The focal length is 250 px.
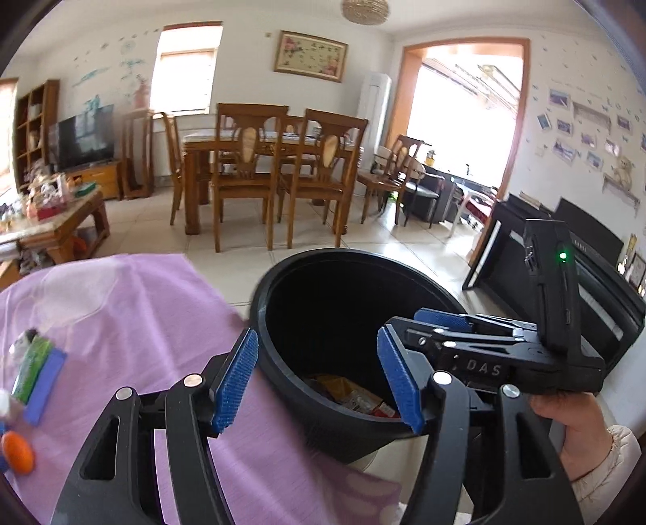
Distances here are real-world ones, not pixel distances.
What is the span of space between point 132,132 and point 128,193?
79.0 cm

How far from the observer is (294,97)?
281.5cm

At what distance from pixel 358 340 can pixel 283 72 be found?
352.2 cm

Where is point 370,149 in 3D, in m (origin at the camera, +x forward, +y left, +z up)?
(3.180, -0.756, 1.702)

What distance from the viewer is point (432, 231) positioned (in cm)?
282.8

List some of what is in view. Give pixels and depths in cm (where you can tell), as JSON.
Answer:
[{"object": "dark piano", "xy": [586, 283]}, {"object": "cluttered coffee table", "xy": [61, 226]}, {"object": "black round bin", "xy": [323, 259], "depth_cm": 35.5}, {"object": "green packet", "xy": [32, 364]}, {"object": "purple cloth", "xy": [141, 315], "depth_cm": 21.3}]

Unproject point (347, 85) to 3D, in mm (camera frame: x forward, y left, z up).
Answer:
(2860, -440, 2674)

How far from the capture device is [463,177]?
2.95m

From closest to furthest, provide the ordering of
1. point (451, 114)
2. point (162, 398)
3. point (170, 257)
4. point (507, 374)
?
point (162, 398)
point (507, 374)
point (170, 257)
point (451, 114)

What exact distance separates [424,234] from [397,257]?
893 mm

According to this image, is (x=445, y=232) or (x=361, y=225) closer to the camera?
(x=361, y=225)

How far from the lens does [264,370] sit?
19.0 cm

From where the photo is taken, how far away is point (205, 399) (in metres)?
0.07

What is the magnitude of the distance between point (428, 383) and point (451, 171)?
3649mm

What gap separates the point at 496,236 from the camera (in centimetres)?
156.6

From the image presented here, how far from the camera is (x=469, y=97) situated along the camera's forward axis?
304.1cm

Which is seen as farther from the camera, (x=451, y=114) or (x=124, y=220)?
(x=451, y=114)

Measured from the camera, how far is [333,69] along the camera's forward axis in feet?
8.74
